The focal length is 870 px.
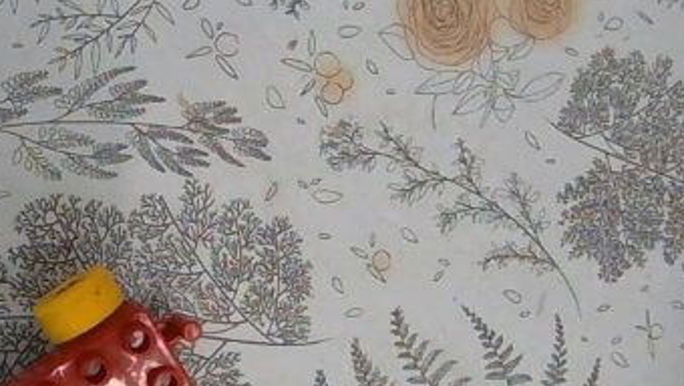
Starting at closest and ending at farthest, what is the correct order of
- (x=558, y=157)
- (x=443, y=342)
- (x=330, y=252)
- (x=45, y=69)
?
(x=45, y=69) → (x=330, y=252) → (x=443, y=342) → (x=558, y=157)

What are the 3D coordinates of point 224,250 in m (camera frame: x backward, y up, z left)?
(-0.295, -0.020, 0.041)

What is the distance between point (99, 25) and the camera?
0.911 ft

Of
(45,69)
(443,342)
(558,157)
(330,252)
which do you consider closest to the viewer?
(45,69)

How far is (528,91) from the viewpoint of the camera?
34.8 cm

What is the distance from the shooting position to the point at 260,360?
0.987ft

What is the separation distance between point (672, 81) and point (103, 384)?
0.849 ft

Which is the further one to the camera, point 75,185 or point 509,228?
point 509,228

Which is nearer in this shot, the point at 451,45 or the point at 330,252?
the point at 330,252

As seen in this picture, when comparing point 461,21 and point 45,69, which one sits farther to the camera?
point 461,21

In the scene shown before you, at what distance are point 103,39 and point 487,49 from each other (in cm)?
14.3

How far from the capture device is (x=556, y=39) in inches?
13.92

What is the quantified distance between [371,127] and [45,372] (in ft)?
0.47

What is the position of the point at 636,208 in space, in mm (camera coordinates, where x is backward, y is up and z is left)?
(-371, -8, -116)

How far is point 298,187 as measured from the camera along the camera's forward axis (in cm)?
30.8

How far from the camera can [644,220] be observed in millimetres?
373

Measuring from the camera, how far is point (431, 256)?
33.1cm

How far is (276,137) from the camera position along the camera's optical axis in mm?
304

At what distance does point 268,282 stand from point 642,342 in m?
0.17

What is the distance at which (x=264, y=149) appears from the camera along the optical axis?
0.991 ft

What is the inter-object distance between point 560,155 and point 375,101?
0.08 meters

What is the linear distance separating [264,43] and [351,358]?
0.379 ft

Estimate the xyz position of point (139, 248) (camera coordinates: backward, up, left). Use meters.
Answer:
(-0.282, -0.018, 0.067)
